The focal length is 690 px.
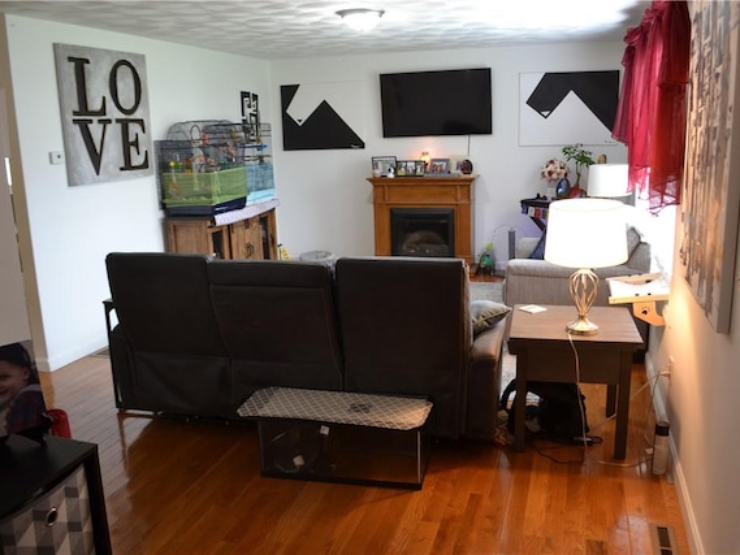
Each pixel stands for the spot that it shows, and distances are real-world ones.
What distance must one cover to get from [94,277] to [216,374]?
210 cm

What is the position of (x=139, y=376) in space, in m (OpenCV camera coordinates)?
(-1.20, 0.51, 3.59)

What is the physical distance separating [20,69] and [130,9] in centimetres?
79

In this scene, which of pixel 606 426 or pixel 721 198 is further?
pixel 606 426

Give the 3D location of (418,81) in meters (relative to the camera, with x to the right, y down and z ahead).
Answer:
(0.50, -2.03, 7.09)

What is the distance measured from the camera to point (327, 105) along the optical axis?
24.6ft

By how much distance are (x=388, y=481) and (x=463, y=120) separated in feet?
15.9

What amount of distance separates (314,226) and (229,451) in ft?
15.6

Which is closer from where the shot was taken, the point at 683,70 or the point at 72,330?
the point at 683,70

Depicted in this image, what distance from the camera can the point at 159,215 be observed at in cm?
584

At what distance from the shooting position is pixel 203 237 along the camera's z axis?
585 centimetres

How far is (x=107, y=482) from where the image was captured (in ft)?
10.1

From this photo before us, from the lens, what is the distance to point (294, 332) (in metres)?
3.18

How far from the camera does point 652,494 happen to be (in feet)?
9.37

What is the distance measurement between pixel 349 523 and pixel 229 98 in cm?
516

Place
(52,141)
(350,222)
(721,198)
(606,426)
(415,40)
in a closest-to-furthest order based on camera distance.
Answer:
1. (721,198)
2. (606,426)
3. (52,141)
4. (415,40)
5. (350,222)

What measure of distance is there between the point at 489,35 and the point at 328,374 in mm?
4008

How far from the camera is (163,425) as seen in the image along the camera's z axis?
12.0ft

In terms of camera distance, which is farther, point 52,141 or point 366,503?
point 52,141

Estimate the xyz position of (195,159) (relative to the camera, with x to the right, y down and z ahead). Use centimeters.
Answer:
(-148, -101, 586)

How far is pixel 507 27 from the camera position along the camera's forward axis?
5577 mm

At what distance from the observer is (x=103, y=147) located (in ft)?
16.7

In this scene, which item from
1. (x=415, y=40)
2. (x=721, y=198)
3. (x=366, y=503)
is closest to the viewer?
(x=721, y=198)
